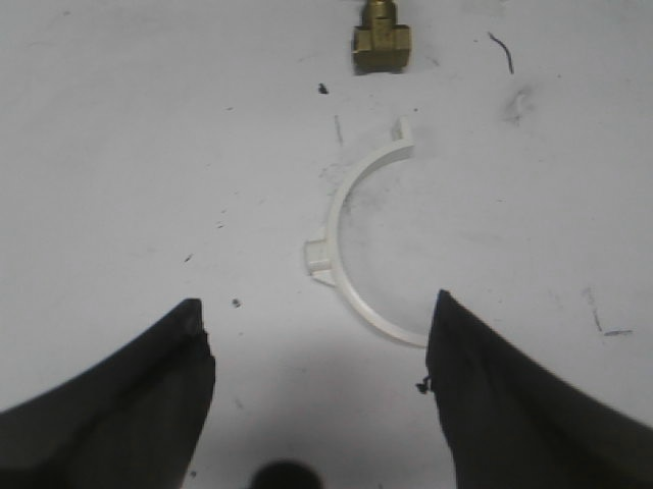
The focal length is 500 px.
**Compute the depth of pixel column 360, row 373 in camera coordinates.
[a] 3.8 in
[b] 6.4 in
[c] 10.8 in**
[c] 10.8 in

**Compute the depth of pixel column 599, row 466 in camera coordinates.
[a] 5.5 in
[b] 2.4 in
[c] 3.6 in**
[b] 2.4 in

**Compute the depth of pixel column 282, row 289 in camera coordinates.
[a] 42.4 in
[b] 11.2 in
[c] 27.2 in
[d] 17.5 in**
[b] 11.2 in

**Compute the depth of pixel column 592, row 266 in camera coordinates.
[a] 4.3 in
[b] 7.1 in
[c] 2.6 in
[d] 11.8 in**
[d] 11.8 in

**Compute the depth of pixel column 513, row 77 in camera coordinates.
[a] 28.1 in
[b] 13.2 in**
[b] 13.2 in

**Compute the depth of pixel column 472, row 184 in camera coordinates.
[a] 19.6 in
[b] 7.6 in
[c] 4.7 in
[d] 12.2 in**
[d] 12.2 in

